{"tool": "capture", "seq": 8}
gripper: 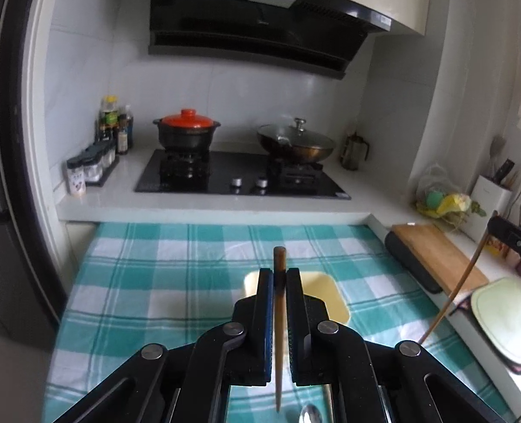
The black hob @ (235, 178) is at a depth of 86.3 centimetres.
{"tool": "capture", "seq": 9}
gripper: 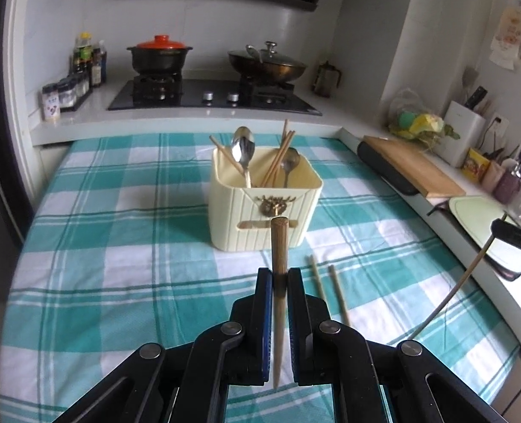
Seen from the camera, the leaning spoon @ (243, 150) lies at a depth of 43.3 centimetres.
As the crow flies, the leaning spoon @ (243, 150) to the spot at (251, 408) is 37.8 centimetres.
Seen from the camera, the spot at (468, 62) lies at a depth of 71.3 centimetres.
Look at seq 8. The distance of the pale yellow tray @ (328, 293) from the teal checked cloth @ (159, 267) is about 38.5 centimetres.
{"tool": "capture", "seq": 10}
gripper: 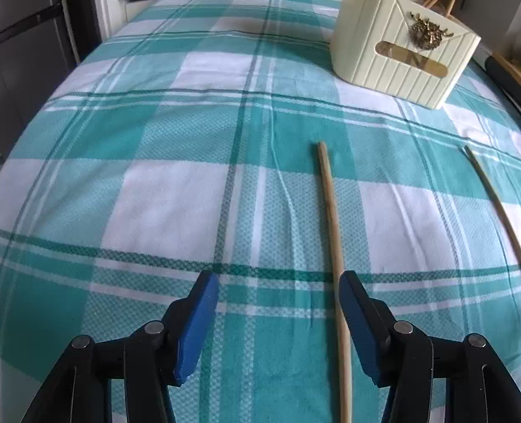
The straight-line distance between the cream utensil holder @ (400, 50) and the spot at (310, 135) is 15.6 centimetres.
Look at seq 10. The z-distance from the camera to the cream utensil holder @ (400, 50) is 22.0 centimetres.
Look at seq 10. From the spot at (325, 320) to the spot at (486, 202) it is 21.8 centimetres.
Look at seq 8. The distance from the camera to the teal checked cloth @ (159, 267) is 58.3 centimetres.
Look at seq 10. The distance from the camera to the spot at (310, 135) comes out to 21.6 centimetres.
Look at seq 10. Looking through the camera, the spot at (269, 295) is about 14.5 centimetres away.
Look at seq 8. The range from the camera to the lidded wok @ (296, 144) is 88.4 centimetres.
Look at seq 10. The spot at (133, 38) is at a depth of 31.1 centimetres.
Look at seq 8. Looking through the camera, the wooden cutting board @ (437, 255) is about 64.5 centimetres away.
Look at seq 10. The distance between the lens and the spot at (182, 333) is 7.5 centimetres.
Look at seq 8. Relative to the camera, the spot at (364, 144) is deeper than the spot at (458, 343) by 75.5 centimetres.
